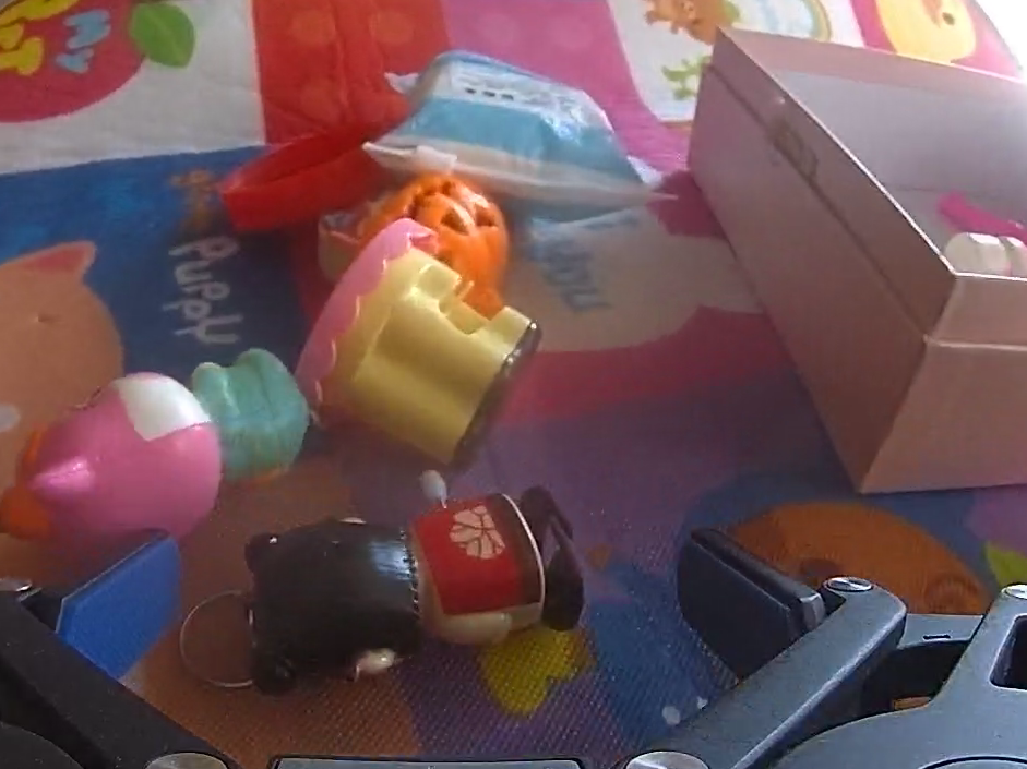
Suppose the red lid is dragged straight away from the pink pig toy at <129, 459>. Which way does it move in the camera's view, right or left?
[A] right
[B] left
A
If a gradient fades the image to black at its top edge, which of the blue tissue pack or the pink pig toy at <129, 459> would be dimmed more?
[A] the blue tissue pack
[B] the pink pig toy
A
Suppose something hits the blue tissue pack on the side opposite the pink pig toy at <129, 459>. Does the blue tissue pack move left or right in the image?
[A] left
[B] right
A
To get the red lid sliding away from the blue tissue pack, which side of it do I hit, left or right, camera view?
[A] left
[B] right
B
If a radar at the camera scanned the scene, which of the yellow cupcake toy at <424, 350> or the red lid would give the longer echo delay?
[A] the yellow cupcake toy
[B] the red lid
B
